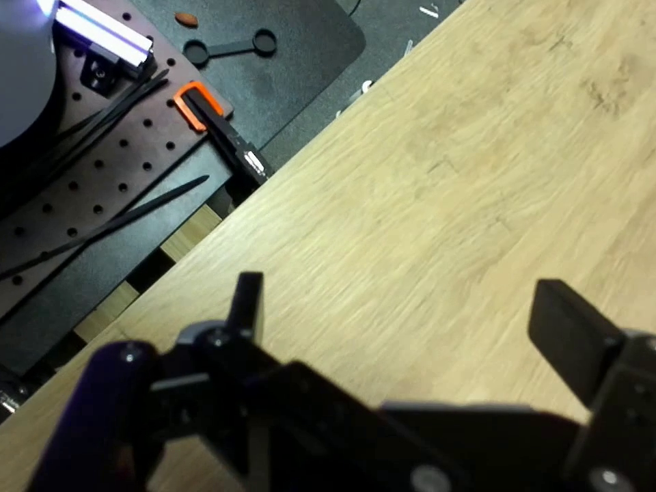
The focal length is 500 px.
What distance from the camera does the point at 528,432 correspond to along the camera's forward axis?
93 millimetres

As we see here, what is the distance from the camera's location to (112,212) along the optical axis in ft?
1.355

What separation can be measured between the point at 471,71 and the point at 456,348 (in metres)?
0.209

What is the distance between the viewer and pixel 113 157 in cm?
41.4

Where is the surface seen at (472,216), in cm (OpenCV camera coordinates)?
(10.6, -2.1, 37.7)

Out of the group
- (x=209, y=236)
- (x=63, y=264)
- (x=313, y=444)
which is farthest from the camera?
(x=63, y=264)

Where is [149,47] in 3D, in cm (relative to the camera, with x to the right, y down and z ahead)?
(-14.5, -16.1, 39.6)

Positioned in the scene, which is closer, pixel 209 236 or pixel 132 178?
pixel 209 236

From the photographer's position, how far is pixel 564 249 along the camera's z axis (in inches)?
15.65

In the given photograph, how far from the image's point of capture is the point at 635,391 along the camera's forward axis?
96 mm

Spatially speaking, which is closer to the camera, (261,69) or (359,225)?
(359,225)

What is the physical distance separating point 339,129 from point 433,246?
0.352ft

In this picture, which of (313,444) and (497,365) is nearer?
(313,444)

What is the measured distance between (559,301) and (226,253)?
21.9cm

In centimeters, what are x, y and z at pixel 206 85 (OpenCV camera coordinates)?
(-10.6, -13.9, 42.9)

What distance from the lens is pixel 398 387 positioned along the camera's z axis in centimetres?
34.4

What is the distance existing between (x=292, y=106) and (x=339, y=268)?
0.186 metres

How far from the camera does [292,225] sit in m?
0.339

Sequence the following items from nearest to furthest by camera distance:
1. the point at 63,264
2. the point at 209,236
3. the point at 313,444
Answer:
the point at 313,444
the point at 209,236
the point at 63,264

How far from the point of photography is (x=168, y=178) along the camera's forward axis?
428mm

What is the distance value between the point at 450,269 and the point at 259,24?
0.281 meters

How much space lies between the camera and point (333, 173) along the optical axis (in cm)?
35.3

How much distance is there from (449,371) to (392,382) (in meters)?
0.044
